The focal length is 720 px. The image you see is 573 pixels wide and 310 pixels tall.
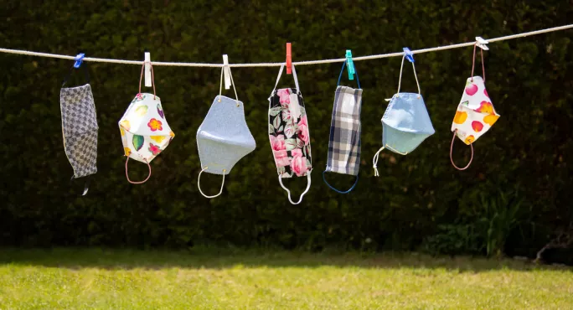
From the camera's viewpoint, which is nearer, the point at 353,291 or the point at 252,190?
the point at 353,291

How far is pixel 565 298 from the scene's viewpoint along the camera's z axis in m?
4.64

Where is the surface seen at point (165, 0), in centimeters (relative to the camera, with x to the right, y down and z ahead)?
(-96, -123, 571)

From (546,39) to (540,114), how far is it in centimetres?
58

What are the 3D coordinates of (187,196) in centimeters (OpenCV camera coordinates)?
(-81, 34, 586)

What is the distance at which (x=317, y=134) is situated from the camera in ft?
18.7

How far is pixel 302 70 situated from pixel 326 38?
310 mm

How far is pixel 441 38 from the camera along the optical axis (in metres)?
5.62

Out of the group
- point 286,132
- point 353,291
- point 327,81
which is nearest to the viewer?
point 286,132

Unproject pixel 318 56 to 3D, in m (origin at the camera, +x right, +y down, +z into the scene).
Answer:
(0.25, -0.77, 5.63)

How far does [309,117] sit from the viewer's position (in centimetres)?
570

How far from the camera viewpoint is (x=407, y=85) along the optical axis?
18.3 ft

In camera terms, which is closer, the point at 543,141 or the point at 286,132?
the point at 286,132

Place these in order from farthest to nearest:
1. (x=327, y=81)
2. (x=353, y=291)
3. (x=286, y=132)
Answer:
(x=327, y=81) > (x=353, y=291) > (x=286, y=132)

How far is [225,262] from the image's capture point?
5512 mm

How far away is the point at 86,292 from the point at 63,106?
4.83 ft

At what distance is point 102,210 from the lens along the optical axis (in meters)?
5.86

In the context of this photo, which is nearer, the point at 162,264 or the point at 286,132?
the point at 286,132

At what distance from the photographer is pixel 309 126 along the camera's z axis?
18.6ft

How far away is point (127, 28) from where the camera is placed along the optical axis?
18.6ft

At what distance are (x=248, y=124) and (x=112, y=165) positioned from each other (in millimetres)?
1144

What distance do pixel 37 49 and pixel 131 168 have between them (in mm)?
1195

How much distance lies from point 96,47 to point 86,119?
6.50 ft
